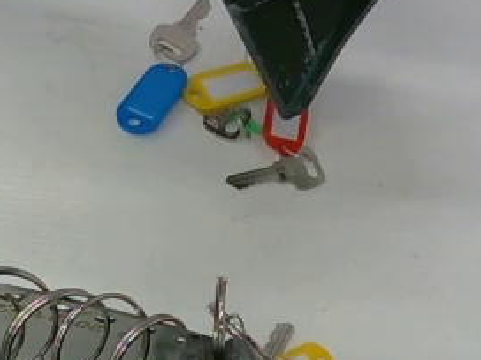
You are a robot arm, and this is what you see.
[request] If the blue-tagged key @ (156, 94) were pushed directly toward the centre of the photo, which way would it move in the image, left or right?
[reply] right
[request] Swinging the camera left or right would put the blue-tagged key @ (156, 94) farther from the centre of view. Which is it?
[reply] right
